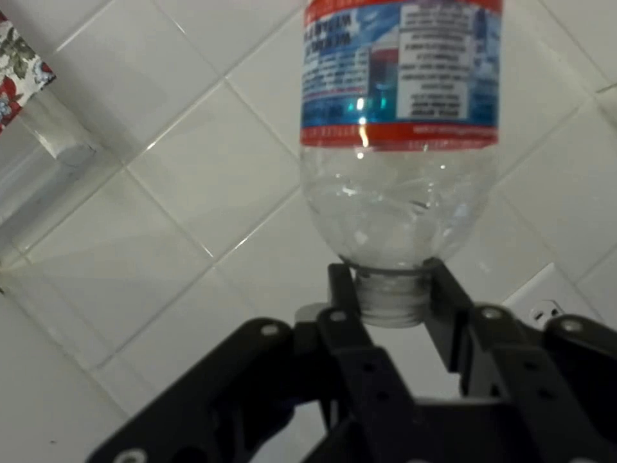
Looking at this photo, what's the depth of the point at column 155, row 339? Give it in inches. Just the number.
15
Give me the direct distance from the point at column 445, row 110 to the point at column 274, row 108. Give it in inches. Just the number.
11
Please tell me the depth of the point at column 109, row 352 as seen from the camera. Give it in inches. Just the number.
15
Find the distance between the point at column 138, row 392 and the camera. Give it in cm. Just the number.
38
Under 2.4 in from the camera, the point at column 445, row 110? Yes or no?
no
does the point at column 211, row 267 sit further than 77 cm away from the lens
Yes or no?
no
